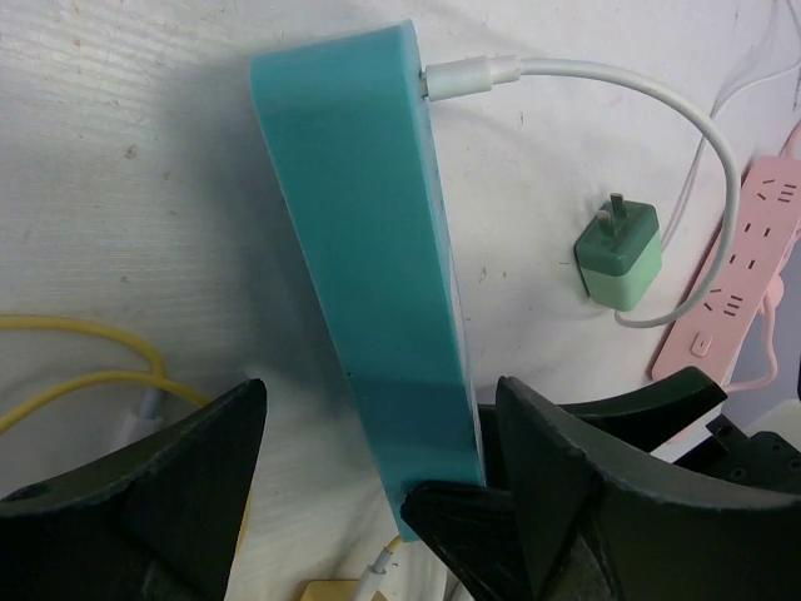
1. Left or right: which direction should I push the pink power strip to close its gap with the photo's centre line?
Left.
2. If someone looks at this photo as it is, which side, left or right, should they search for the pink power strip?
Right.
3. If the robot finishes with the white plug @ (464,78) and moves on to the green plug @ (617,258), is its sideways motion in the image to the left or right?
Right.
4. If the two objects were slid sideways until they lined up along the camera's line of sight, which would be blocked from view, the green plug @ (617,258) or the white plug @ (464,78)?
The green plug.
5. An arrow drawn on the photo from the green plug @ (617,258) to the white plug @ (464,78) points which way horizontally, left or right?
Left.
